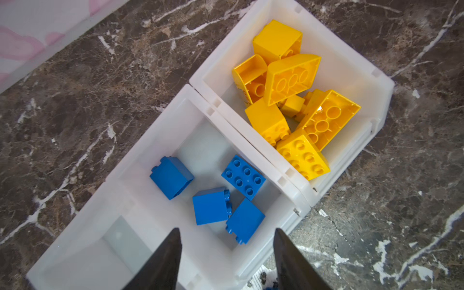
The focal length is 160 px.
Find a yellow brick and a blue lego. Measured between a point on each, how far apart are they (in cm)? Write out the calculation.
Yellow brick: at (298, 150), depth ≈ 16.4 cm
Blue lego: at (171, 175), depth ≈ 19.6 cm
Offset in the image plane ≈ 14.2 cm
Depth offset = 19.6 - 16.4 = 3.2 cm
Distance = √(offset in the image plane² + depth offset²) = √(14.2² + 3.2²) = 14.6 cm
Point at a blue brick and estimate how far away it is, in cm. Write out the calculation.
Pixel: (243, 222)
Edges: (235, 234), (256, 207)
Size in pixels = √((256 - 235)² + (234 - 207)²) = 34 px
Actual size ≈ 4.1 cm
Depth = focal length × actual size / size in pixels = 160 × 4.1 / 34 = 19.3 cm
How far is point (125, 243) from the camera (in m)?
0.232
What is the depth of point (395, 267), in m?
0.203
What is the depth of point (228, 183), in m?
0.223
